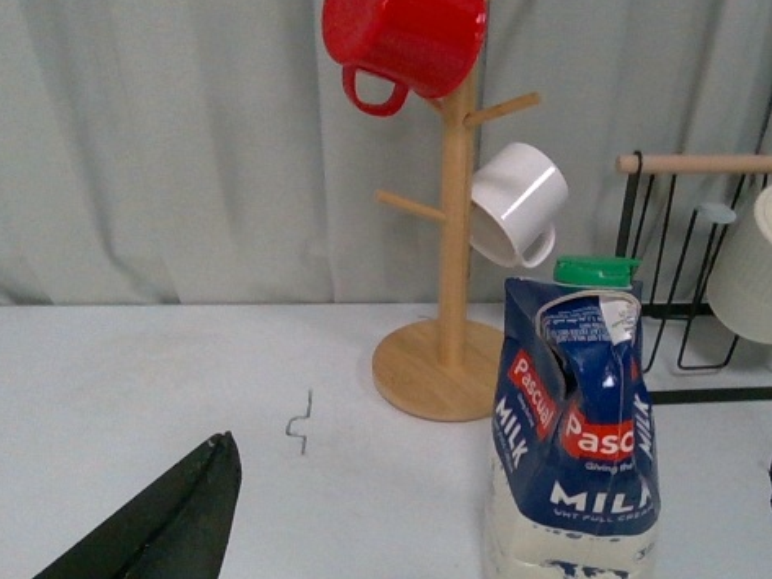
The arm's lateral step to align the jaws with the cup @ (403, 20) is 2.4cm left.
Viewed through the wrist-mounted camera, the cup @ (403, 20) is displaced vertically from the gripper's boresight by 2.8cm up.
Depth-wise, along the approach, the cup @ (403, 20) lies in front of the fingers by 28.9cm.
